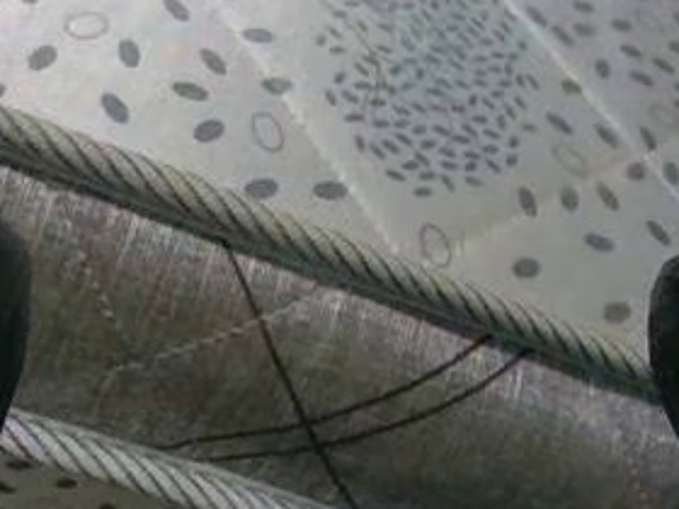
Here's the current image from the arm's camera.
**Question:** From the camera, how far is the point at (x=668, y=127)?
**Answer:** 30.5 centimetres.

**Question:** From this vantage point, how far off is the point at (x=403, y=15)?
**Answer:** 27.8 centimetres.

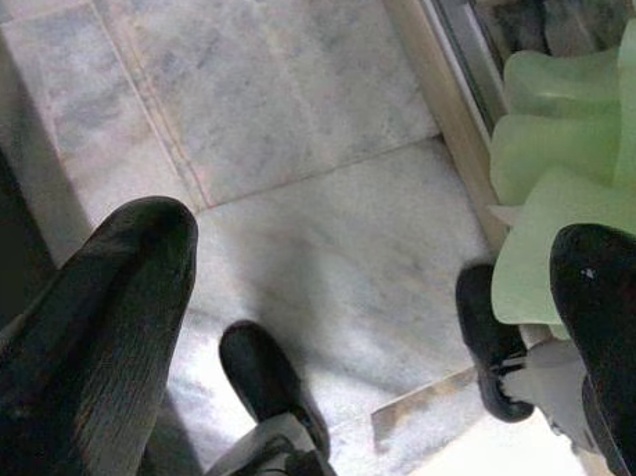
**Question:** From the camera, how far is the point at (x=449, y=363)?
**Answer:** 68.2 centimetres.

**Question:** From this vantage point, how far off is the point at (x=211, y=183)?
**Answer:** 65.1 centimetres.

